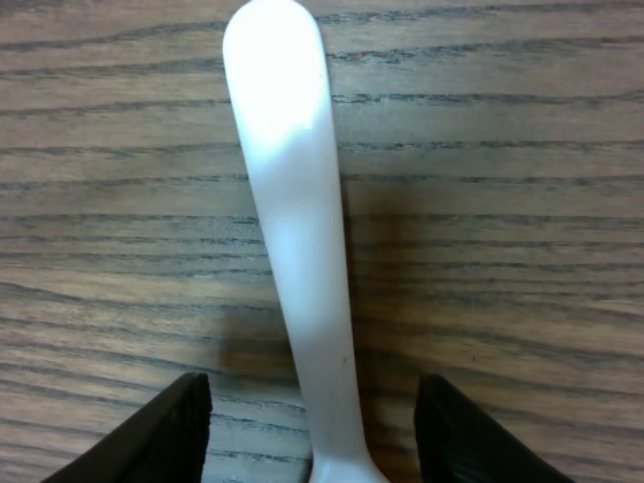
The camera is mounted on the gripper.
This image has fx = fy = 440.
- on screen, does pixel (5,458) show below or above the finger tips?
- below
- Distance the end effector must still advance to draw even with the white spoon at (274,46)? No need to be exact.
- 3 centimeters
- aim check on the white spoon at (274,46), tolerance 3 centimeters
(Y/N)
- N
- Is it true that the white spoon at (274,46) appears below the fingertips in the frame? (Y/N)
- N
